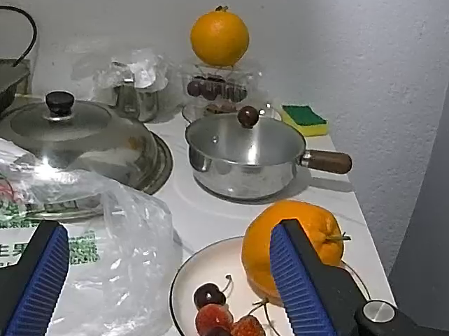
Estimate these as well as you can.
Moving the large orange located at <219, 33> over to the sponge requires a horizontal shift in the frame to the right.
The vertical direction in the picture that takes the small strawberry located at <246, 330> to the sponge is up.
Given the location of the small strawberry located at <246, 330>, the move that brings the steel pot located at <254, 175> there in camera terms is 0.05 metres left, 0.09 metres down and 0.23 metres back.
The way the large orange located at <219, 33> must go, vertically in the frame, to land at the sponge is down.
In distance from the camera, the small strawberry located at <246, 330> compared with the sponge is closer.
